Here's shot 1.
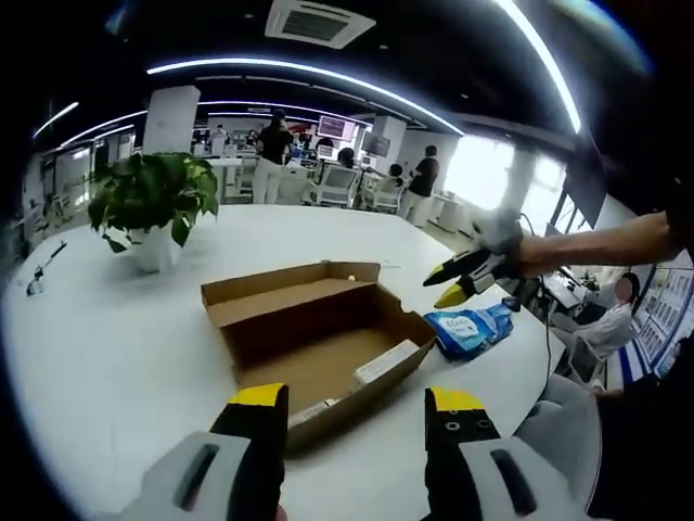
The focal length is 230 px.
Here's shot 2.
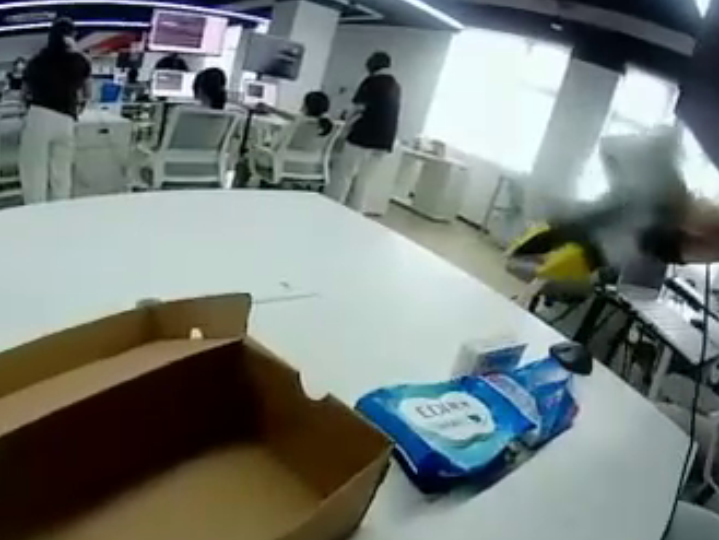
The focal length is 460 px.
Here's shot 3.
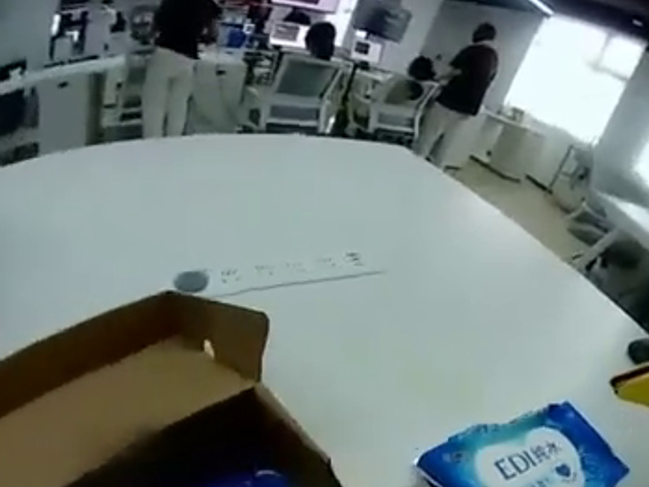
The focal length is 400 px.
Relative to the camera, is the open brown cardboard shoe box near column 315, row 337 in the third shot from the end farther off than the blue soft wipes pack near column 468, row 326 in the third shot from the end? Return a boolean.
false
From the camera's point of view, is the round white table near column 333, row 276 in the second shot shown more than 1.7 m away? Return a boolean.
false
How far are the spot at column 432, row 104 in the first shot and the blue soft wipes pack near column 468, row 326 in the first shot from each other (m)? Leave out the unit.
5.12
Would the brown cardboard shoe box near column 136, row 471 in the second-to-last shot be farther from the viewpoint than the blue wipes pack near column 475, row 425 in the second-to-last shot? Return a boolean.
false
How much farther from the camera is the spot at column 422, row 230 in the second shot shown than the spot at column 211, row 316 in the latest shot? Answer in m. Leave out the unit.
4.02
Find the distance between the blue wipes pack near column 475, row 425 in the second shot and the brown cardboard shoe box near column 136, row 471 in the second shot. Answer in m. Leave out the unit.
0.31
